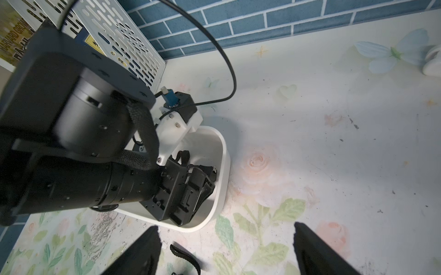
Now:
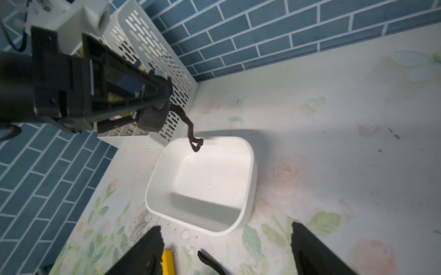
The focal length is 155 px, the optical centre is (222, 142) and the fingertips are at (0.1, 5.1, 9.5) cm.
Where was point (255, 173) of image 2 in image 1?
[227, 164]
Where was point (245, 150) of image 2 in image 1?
[218, 140]
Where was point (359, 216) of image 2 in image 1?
[321, 201]
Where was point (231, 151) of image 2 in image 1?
[203, 140]
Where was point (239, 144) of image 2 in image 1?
[211, 134]
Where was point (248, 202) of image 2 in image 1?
[221, 193]
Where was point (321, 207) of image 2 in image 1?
[289, 194]
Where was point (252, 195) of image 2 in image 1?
[225, 185]
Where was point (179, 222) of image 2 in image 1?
[148, 218]
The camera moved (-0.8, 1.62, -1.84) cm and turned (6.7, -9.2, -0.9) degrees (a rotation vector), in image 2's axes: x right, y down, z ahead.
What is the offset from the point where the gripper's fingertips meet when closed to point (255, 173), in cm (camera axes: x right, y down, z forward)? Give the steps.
In image 1: (227, 164)
Lens distortion: small
Corrected for the turn = (227, 164) rotated by (-6.7, 9.2, 0.9) degrees = (252, 184)
Disparity in y = 184 − 173 = 11 px
Pixels from centre = 184 − 142 = 42 px
Depth = (focal length × move down − pixels from centre × move ahead) ÷ disparity = (155 × 1.62 − 42 × (-1.84)) ÷ 11 = (251.1 − (-77.28)) ÷ 11 = 328.38 ÷ 11 = 29.9 cm
Right of the camera ≈ 6.3 cm
Down from the camera ≈ 5.6 cm
From the fingertips = (right, down, depth) − fingertips = (6.3, 5.6, 29.9) − (0.1, 5.1, 9.5) = (6.2, 0.5, 20.4) cm
Between the fingers? no
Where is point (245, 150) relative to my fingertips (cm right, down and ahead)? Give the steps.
In image 1: (218, 140)
Lens distortion: small
Corrected for the turn = (218, 140) rotated by (-6.7, 9.2, 0.9) degrees = (243, 158)
Disparity in y = 158 − 150 = 8 px, too small to triangulate
Depth ≈ 31.2 cm
Right of the camera = (x − centre x) × depth ÷ focal length = (245 − 222) × 31.2 ÷ 155 = 4.6 cm
Down from the camera = (y − centre y) × depth ÷ focal length = (150 − 142) × 31.2 ÷ 155 = 1.6 cm
From the fingertips = (right, down, depth) − fingertips = (4.6, 1.6, 31.2) − (0.1, 5.1, 9.5) = (4.5, -3.5, 21.7) cm
Between the fingers? no
